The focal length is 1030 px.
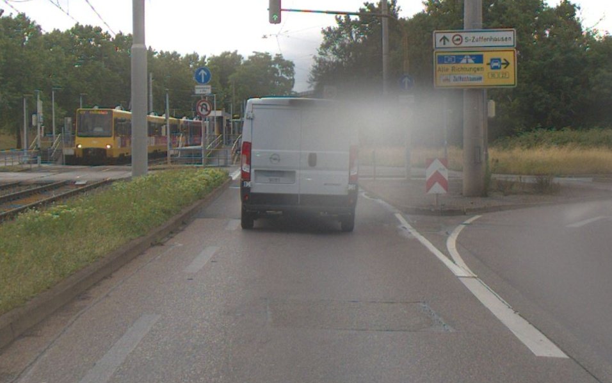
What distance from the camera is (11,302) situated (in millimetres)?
8428

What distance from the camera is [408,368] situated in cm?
697

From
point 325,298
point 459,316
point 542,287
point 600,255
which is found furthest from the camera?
point 600,255

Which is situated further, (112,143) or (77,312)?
(112,143)

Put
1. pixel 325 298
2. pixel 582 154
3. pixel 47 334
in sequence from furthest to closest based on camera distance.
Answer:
pixel 582 154 → pixel 325 298 → pixel 47 334

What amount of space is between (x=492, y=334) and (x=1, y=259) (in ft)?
18.0

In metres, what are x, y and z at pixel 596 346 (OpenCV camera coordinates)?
(2.21, 1.12, 7.91)

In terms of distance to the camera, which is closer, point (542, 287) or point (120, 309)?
point (120, 309)

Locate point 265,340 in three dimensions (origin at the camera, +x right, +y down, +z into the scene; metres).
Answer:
(-0.31, 1.08, 7.89)

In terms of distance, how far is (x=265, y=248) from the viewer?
1448cm

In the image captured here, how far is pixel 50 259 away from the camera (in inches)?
432

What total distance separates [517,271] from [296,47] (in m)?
50.6

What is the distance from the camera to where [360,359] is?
7.32m

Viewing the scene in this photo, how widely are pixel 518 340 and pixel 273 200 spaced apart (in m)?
9.20

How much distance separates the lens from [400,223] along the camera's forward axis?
19.4 m

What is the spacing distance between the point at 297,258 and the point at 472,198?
43.9ft

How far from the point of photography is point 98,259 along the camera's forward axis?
1180 cm

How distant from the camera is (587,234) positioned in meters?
18.1

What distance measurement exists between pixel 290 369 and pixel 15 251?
541cm

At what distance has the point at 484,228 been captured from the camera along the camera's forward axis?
18.7 metres

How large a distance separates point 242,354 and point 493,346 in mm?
1896

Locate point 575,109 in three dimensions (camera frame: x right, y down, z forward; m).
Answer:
(18.32, -5.28, 70.14)

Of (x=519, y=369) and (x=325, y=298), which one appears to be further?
(x=325, y=298)
